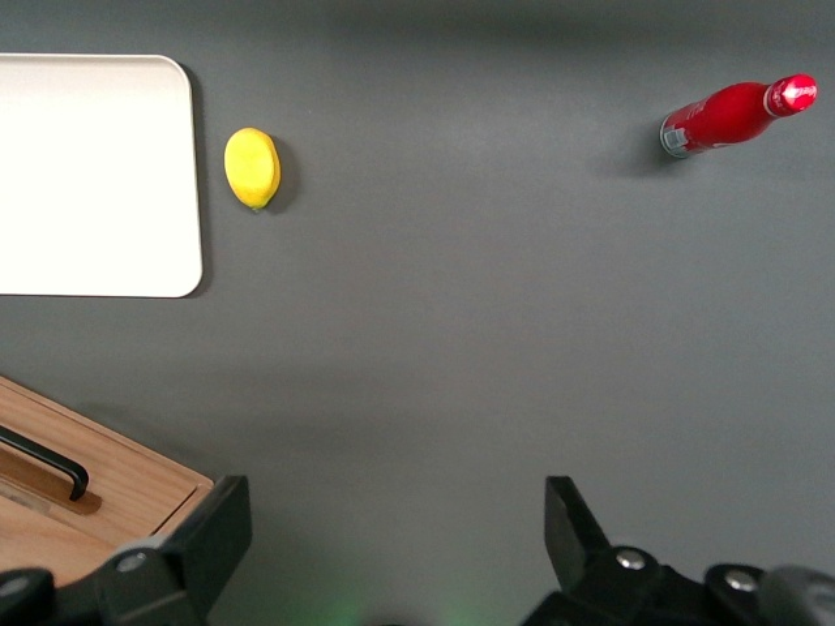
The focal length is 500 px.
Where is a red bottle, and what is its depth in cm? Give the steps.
Pixel: (732, 116)
Edge pixels: (731, 87), (746, 139)
Apparent size = sqrt((746 - 731)**2 + (139 - 87)**2) = 54 px
Actual size ~ 4.8 cm
Depth = focal length * actual size / apparent size = 500 * 4.8 / 54 = 44.4 cm
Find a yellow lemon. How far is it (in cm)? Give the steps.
Pixel: (251, 157)
Edge pixels: (252, 128), (252, 208)
Apparent size = 208 - 128 = 80 px
Actual size ~ 8.4 cm
Depth = focal length * actual size / apparent size = 500 * 8.4 / 80 = 52.5 cm
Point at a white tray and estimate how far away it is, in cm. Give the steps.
Pixel: (99, 218)
Edge pixels: (101, 56), (101, 295)
Apparent size = 295 - 56 = 239 px
Actual size ~ 27.2 cm
Depth = focal length * actual size / apparent size = 500 * 27.2 / 239 = 56.9 cm
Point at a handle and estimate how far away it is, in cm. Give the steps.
Pixel: (9, 437)
Edge pixels: (11, 430), (85, 490)
Apparent size = sqrt((85 - 11)**2 + (490 - 430)**2) = 95 px
Actual size ~ 9.6 cm
Depth = focal length * actual size / apparent size = 500 * 9.6 / 95 = 50.5 cm
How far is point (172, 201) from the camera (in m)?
0.584
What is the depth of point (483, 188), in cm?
57.8
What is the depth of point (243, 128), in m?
0.570
